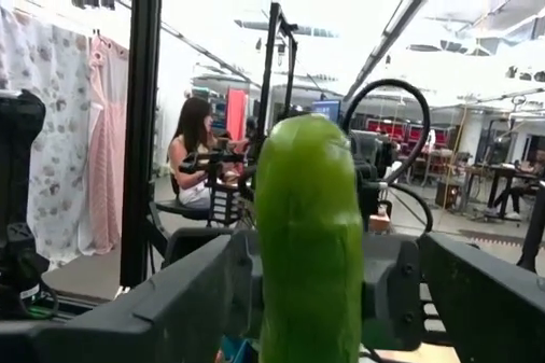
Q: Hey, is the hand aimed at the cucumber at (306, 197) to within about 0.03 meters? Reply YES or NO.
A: YES.
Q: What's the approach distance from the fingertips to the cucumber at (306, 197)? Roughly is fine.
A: That'd be 1 centimeter.
